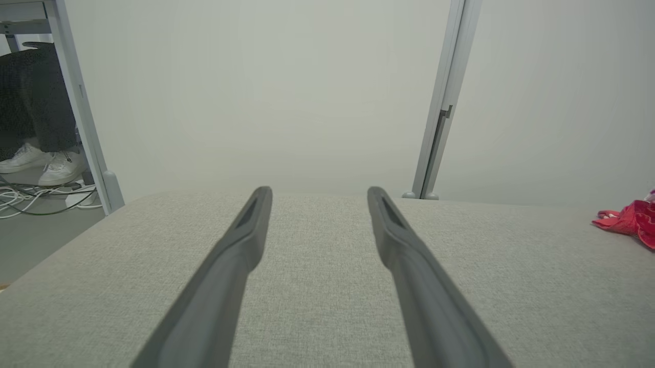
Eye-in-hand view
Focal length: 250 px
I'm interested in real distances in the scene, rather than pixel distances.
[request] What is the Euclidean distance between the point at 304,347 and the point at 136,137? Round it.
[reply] 82 centimeters.
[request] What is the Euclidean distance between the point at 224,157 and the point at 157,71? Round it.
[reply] 29 centimeters.
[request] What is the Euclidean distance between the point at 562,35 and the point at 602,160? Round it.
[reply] 40 centimeters.
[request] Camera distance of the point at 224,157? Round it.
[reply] 76 centimeters.
